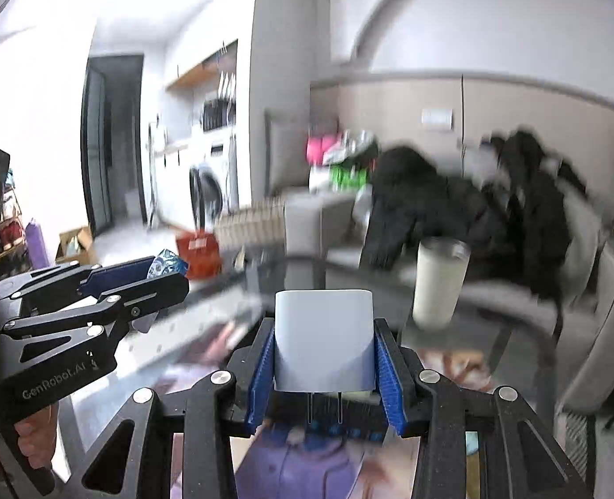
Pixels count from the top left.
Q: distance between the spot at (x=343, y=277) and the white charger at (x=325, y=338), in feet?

1.7 ft

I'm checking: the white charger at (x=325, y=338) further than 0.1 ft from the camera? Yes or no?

yes

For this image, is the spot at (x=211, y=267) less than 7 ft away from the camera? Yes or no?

yes

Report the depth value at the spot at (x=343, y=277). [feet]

2.0 ft

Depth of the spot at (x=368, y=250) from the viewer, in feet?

2.9 ft

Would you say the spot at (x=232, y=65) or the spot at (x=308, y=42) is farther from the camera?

the spot at (x=232, y=65)

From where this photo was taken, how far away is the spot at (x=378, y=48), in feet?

4.3 ft

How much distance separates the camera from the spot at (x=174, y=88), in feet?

8.4 ft

